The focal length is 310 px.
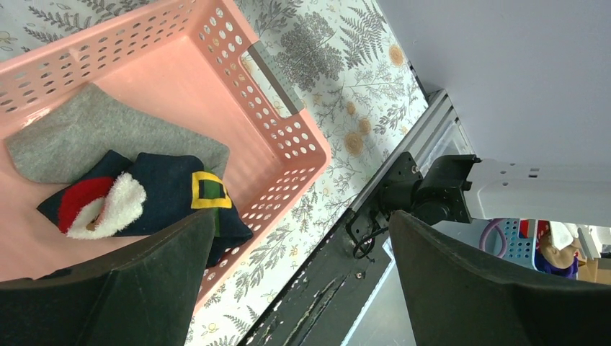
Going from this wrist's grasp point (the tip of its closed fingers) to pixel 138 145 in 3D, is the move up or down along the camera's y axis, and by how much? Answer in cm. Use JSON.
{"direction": "up", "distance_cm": 4.7}

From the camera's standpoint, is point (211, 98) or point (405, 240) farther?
point (211, 98)

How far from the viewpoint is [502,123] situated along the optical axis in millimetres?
638

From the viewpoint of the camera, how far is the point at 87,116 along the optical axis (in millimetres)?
266

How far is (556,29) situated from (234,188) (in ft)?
1.842

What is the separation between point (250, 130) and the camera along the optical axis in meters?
0.376

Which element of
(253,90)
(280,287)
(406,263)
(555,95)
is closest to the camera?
(406,263)

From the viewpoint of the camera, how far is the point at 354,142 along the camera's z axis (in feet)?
1.594

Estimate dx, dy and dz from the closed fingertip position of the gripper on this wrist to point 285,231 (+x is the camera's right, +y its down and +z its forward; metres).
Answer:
(-0.025, 0.052, 0.245)

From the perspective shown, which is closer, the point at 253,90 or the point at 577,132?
the point at 253,90

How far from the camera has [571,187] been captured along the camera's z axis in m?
0.305

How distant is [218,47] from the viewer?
326 millimetres

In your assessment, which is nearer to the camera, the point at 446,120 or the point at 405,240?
the point at 405,240

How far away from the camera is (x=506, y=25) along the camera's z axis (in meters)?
0.527

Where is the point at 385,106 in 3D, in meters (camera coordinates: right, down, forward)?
(0.136, -0.122, 0.539)

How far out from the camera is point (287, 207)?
11.82 inches

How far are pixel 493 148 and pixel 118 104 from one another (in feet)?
2.346

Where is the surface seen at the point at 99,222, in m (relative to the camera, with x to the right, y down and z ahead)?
(-0.165, 0.037, 0.244)

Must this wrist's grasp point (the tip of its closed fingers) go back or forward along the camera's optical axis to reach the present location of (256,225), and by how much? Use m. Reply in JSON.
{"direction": "forward", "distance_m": 0.151}

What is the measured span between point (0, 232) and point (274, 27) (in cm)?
36.0

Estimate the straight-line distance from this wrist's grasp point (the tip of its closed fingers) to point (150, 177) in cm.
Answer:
17.8

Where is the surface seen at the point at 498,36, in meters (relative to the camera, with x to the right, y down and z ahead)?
(0.340, -0.248, 0.543)

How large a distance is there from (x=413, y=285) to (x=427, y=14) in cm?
61.5

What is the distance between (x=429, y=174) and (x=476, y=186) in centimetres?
6.8

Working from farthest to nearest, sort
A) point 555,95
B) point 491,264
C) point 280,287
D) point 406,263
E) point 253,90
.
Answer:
point 555,95
point 280,287
point 253,90
point 406,263
point 491,264

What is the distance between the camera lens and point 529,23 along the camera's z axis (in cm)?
50.7

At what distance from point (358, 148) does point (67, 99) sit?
366 millimetres
